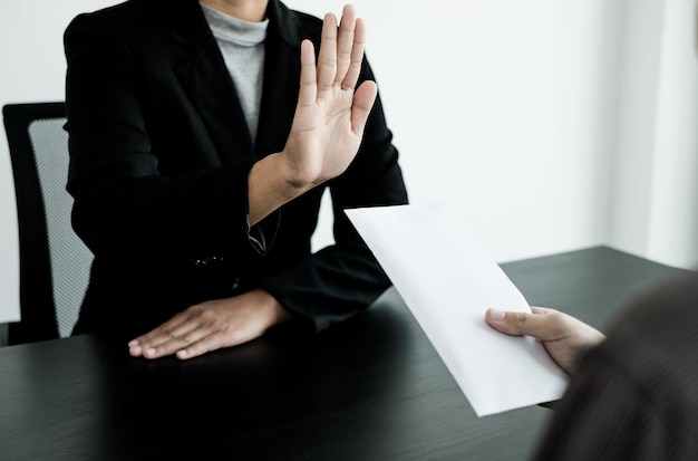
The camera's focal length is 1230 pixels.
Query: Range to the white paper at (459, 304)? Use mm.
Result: Somewhere near 1059 mm.
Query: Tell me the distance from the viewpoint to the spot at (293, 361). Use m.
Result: Close to 1.231 m.
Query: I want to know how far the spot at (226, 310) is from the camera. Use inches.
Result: Somewhere near 51.6 in.
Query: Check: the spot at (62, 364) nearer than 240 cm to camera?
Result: yes
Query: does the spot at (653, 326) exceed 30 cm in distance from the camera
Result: yes
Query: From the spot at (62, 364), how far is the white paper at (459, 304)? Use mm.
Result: 419 mm or so.
